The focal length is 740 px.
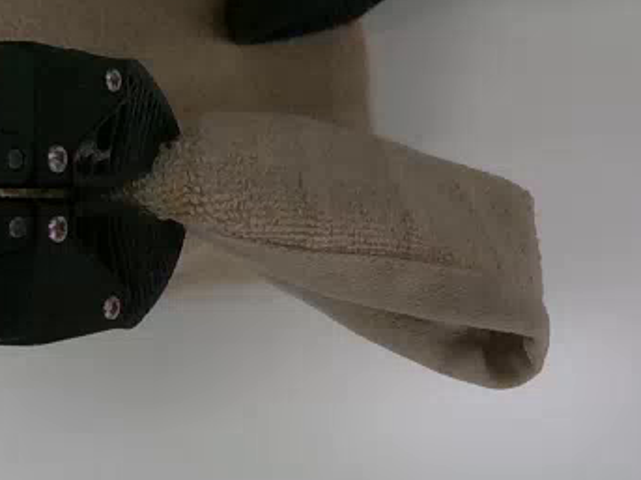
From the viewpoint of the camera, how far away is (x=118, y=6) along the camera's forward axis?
300 mm

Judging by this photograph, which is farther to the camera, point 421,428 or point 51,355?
point 421,428

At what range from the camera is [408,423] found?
1.387 ft

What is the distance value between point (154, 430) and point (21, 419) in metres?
0.058

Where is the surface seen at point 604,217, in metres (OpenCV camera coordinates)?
(0.168, -0.013, 0.419)

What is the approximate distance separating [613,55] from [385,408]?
0.770 ft

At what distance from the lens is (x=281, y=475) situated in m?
0.408

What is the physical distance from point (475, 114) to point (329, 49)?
0.293 ft

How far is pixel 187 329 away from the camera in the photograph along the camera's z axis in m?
0.367

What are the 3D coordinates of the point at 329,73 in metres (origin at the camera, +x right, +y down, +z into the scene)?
(0.005, -0.077, 0.337)

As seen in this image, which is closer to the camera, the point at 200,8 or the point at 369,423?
the point at 200,8

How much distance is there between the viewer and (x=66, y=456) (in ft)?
1.212

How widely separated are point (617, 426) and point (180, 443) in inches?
11.07

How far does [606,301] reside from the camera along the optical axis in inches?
17.32

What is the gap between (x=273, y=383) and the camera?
0.390m

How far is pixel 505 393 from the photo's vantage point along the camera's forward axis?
17.24 inches

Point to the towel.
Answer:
[384,236]
